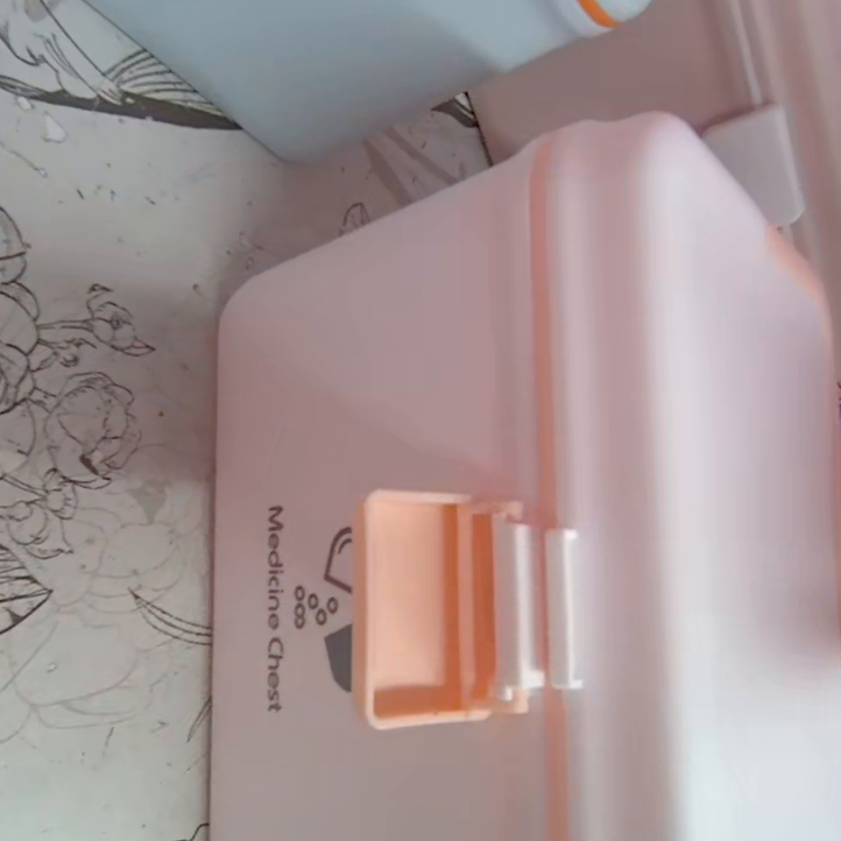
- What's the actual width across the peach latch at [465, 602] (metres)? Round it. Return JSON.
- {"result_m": 0.05}
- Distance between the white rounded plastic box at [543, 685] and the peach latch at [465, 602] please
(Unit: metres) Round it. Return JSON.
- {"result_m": 0.02}
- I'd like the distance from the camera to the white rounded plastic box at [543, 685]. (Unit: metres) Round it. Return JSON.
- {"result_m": 0.17}
